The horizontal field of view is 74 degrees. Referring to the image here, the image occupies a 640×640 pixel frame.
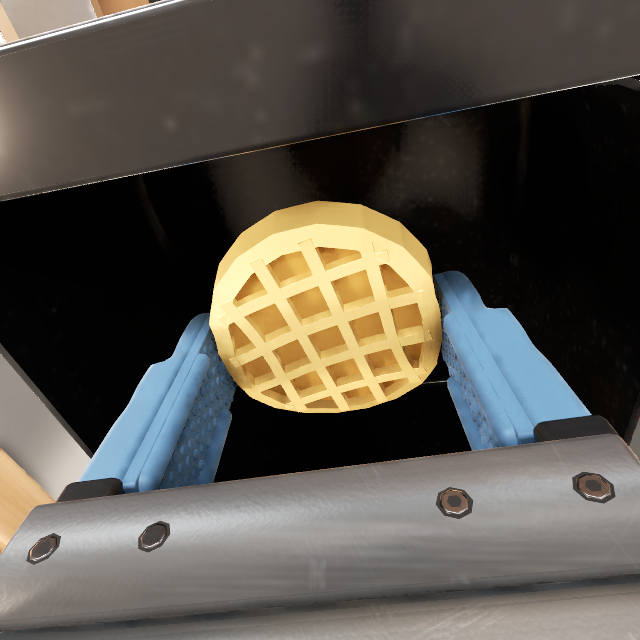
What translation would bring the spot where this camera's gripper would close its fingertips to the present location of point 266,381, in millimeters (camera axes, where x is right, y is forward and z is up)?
(-23, -1, -20)

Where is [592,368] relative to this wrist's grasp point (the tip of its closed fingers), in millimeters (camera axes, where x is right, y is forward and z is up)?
(111, 24, -18)

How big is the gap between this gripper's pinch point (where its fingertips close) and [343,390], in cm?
2.5

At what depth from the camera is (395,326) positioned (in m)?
0.137

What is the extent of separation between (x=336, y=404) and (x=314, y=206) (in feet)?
0.263

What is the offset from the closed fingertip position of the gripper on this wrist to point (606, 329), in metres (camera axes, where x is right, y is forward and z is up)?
(0.106, 0.008, -0.001)

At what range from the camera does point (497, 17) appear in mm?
78

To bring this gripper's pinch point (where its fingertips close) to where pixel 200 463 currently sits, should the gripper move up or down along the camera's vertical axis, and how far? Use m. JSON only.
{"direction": "down", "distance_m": 0.037}

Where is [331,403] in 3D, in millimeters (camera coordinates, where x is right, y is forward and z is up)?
(5, 169, -33)

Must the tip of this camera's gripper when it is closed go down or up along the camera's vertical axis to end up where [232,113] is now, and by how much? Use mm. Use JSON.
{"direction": "up", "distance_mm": 47}

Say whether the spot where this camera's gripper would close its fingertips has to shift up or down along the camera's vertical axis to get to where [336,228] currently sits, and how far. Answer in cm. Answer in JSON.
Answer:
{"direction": "up", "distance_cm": 2.8}

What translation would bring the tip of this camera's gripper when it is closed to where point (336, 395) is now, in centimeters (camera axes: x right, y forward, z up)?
(0.3, 0.8, -2.6)

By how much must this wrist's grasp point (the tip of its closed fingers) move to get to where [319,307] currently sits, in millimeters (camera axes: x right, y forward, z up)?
(-4, -16, 7)

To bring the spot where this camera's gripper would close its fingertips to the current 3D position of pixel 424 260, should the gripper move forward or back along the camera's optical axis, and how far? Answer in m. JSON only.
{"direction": "back", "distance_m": 0.025}

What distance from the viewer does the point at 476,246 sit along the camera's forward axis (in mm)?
252

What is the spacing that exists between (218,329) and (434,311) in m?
0.068

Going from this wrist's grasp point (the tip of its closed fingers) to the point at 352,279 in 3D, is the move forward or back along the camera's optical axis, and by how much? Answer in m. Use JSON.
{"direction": "back", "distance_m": 0.023}

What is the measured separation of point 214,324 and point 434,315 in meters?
0.069

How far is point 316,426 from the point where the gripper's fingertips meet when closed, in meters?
0.174

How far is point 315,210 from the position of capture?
0.407 feet
